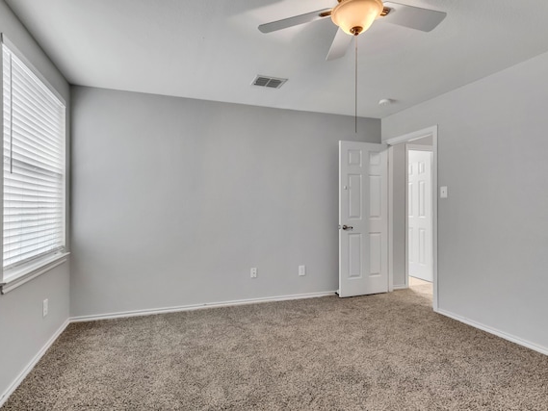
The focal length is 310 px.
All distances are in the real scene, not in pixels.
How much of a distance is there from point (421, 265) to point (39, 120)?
5181 millimetres

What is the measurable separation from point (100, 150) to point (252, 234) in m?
1.85

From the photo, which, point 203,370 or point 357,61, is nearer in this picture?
point 203,370

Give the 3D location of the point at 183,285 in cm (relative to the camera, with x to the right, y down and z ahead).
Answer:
(-100, 88, 343)

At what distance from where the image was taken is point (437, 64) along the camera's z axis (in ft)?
8.79

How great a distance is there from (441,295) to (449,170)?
1.33m

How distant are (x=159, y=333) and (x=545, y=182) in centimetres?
346

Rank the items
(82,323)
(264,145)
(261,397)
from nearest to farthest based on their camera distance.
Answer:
(261,397) < (82,323) < (264,145)

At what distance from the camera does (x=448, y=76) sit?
2.92m

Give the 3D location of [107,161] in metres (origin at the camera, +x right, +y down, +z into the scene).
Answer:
(-1.70, -0.45, 3.16)

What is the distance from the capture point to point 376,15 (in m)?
1.60

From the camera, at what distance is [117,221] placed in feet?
10.5

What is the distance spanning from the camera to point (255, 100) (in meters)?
3.55

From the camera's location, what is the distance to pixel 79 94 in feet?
10.1

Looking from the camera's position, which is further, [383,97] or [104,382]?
[383,97]

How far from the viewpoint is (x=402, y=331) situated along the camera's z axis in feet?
9.53

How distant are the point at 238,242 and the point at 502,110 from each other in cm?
288

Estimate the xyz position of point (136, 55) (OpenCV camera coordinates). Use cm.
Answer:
(-109, -119, 246)

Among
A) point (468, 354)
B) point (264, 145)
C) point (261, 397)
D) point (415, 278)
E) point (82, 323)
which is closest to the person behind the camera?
point (261, 397)

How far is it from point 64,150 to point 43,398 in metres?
2.07

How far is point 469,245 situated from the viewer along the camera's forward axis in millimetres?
3130

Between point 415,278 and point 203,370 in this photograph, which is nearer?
point 203,370

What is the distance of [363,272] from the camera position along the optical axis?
159 inches
